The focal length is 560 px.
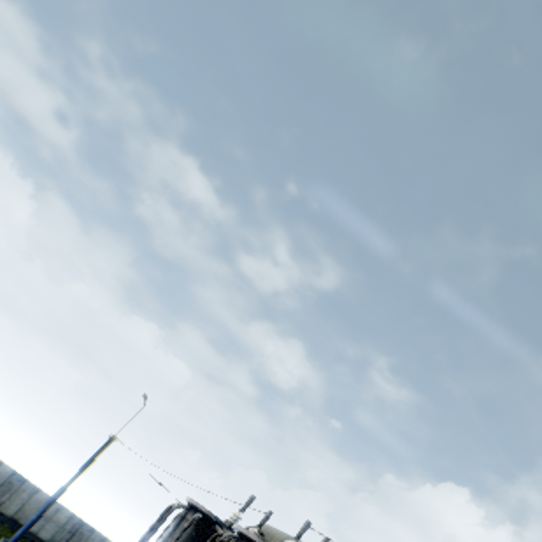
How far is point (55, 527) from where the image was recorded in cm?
4784

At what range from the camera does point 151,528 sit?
13565 mm

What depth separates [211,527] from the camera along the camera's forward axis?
13.1 metres

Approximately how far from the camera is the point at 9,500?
1828 inches
